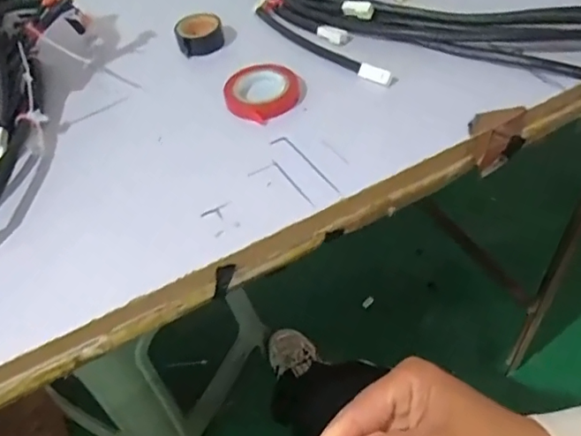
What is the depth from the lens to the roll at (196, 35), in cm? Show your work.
Edge pixels: (175, 35), (223, 35)
True span across the view ~ 4.4 cm
Apparent span = 223 - 175 = 48 px
Focal length ~ 530 px
Distance = focal length * true span / apparent span = 530 * 4.4 / 48 = 48.6 cm
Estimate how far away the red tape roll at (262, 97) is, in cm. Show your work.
Edge pixels: (223, 93), (301, 93)
True span across the view ~ 6.2 cm
Apparent span = 301 - 223 = 78 px
Distance = focal length * true span / apparent span = 530 * 6.2 / 78 = 42.1 cm
